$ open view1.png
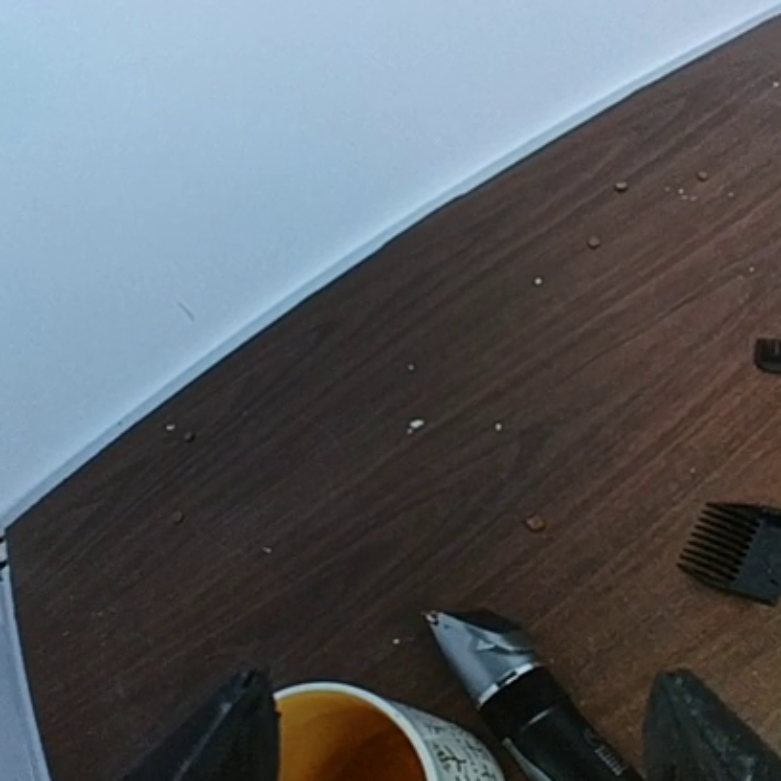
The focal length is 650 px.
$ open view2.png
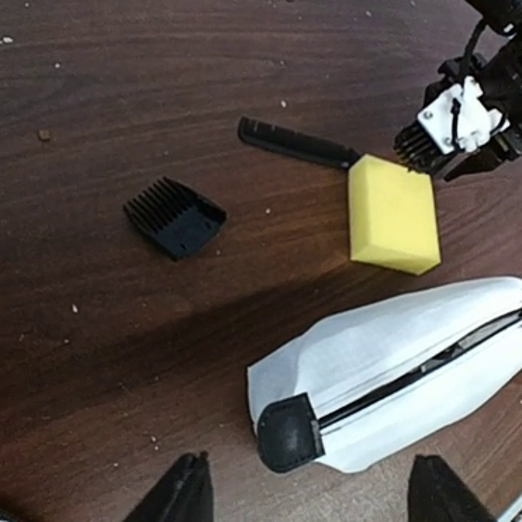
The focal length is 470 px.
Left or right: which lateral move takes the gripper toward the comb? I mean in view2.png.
Left.
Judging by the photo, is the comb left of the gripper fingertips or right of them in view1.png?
Right.
